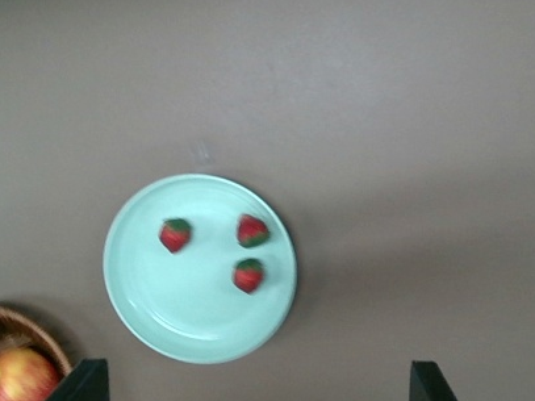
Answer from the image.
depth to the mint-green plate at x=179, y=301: 54.7 cm
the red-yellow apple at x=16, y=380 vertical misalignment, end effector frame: 16.6 cm down
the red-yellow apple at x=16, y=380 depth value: 49.9 cm
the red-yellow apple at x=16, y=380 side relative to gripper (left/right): Left
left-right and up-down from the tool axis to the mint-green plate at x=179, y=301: 11.3 cm left, 10.3 cm down
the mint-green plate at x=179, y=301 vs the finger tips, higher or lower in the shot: Higher
